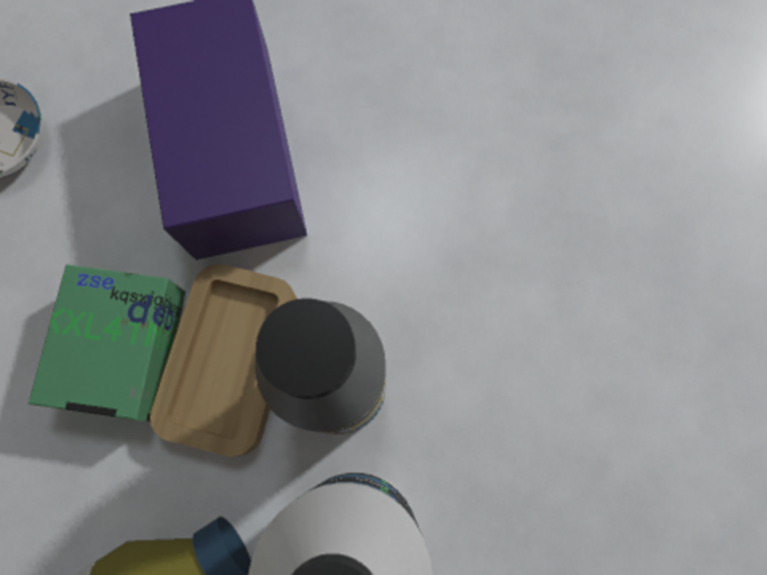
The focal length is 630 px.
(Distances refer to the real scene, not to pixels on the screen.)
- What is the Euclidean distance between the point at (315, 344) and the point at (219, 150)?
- Around 15.8 cm
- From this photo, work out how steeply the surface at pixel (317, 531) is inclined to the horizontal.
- Around 60°
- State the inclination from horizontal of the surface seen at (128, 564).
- Around 52°
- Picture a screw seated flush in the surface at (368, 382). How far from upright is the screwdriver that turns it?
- Around 69°
